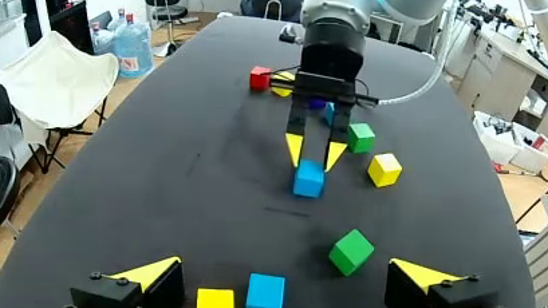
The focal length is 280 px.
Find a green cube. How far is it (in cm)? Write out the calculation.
Position in the image: (353, 248)
Edges: (336, 266), (365, 237)
Apparent size = √((365 − 336)² + (266 − 237)²) = 41 px
Actual size ≈ 4.0 cm
Distance = focal length × actual size / apparent size = 280 × 4.0 / 41 = 27.3 cm
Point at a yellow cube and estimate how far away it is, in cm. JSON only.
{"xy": [385, 170], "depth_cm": 34.0}
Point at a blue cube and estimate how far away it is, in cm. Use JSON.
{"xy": [265, 291], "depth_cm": 22.1}
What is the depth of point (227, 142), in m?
0.388
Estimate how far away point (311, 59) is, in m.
0.301
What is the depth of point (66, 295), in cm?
19.9
